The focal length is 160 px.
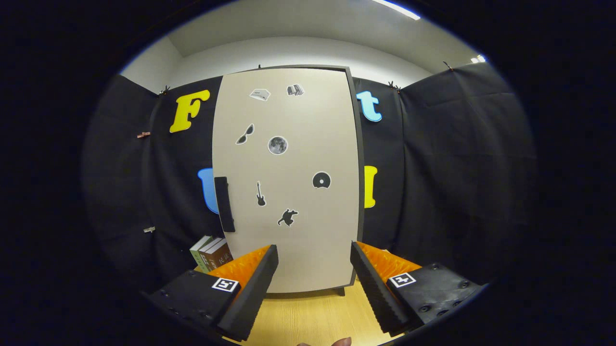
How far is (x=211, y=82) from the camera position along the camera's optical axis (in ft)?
2.195

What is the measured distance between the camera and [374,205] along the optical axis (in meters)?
1.212

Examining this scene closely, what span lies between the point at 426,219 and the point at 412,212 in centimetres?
17.5

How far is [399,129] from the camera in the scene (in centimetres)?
122.5

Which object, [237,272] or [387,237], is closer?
[237,272]

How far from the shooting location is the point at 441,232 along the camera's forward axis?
2.484ft

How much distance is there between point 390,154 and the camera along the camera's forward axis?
121.4 centimetres

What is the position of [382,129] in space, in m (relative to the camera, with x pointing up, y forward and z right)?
(0.495, 1.196, 0.597)

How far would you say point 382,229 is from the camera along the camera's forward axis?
123.7 cm

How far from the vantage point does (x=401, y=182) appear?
4.059 ft

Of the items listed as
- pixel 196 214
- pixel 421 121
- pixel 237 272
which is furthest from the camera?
pixel 421 121

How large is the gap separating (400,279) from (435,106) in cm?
135.1

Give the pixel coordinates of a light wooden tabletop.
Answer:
(313, 316)

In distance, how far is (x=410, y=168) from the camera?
3.877ft

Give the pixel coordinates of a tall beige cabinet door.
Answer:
(288,192)

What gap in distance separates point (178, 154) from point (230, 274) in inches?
38.65

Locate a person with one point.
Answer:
(339, 342)

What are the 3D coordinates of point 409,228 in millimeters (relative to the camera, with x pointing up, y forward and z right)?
(-480, 1109, 833)

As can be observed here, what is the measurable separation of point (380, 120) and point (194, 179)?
1.469 metres
